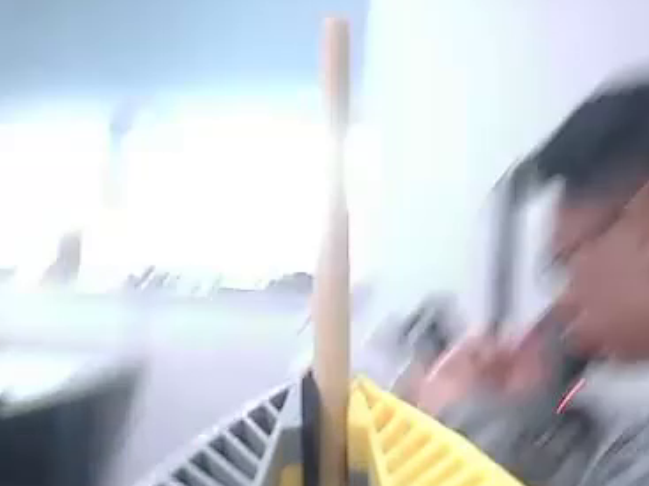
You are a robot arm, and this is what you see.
Which is nearer to us in this shot, the spot at [39, 53] or the spot at [421, 280]?
spot at [421, 280]
Where along the depth axis is the spot at [165, 301], counting from the camera in centimeters? Number only.
225
Distance of the spot at [94, 209] from the lens in centimeters? Number only.
235
Guess how far the spot at [142, 396] is from the lens. [centimeters] Number only.
224
I'd like the distance from the camera to the spot at [15, 113]. [centimeters] Number only.
244
i need the depth for the spot at [117, 101]
[centimeters] Number only.
235
